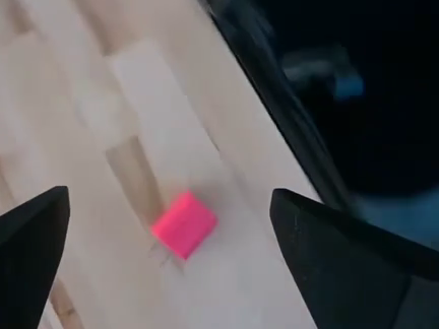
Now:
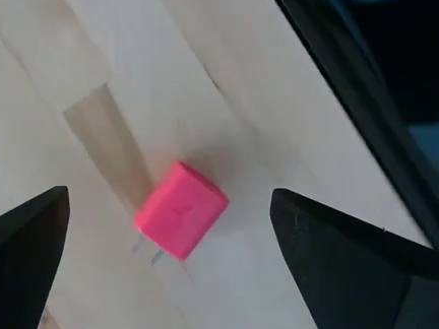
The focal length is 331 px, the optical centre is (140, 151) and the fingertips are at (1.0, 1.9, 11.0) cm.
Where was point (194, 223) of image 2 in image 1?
[195, 233]
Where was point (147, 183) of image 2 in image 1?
[160, 206]
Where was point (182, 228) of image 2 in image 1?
[186, 236]
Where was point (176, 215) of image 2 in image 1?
[183, 227]
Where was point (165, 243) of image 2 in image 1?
[173, 246]
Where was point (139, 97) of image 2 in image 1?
[159, 146]
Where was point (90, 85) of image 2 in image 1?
[125, 135]
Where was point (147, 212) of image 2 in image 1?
[162, 224]
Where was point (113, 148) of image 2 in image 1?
[137, 180]
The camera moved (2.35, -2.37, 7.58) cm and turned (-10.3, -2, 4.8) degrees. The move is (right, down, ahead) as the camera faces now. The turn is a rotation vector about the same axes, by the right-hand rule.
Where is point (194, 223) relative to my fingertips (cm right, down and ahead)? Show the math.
Match in image 1: (195, 233)
Lens distortion: small
Corrected for the turn = (195, 233) rotated by (10.3, 2, -4.8) degrees = (209, 167)
Parallax in y = 167 − 223 = -56 px
Pixels from centre = 167 − 151 = 16 px
Depth = (focal length × move down − pixels from centre × move ahead) ÷ parallax = (331 × (-2.37) − 16 × 7.58) ÷ (-56) = (-784.47 − 121.28) ÷ (-56) = -905.75 ÷ (-56) = 16.2 cm
Right of the camera = (x − centre x) × depth ÷ focal length = (194 − 140) × 16.2 ÷ 331 = 2.6 cm
Down from the camera = (y − centre y) × depth ÷ focal length = (223 − 151) × 16.2 ÷ 331 = 3.5 cm
Offset = (right, down, depth) − fingertips = (2.6, 3.5, 16.2) − (1.0, 1.9, 11.0) = (1.6, 1.6, 5.2) cm
If I closed now, would that point be between the fingertips? no
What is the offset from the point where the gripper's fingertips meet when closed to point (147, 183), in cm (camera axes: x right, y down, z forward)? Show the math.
Match in image 1: (160, 206)
Lens distortion: small
Corrected for the turn = (160, 206) rotated by (10.3, 2, -4.8) degrees = (173, 144)
Parallax in y = 144 − 183 = -39 px
Pixels from centre = 144 − 151 = -7 px
Depth = (focal length × move down − pixels from centre × move ahead) ÷ parallax = (331 × (-2.37) − (-7) × 7.58) ÷ (-39) = (-784.47 − (-53.06)) ÷ (-39) = -731.41 ÷ (-39) = 18.8 cm
Right of the camera = (x − centre x) × depth ÷ focal length = (147 − 140) × 18.8 ÷ 331 = 0.4 cm
Down from the camera = (y − centre y) × depth ÷ focal length = (183 − 151) × 18.8 ÷ 331 = 1.8 cm
Offset = (right, down, depth) − fingertips = (0.4, 1.8, 18.8) − (1.0, 1.9, 11.0) = (-0.6, -0.1, 7.8) cm
If I closed now, would that point be between the fingertips? no
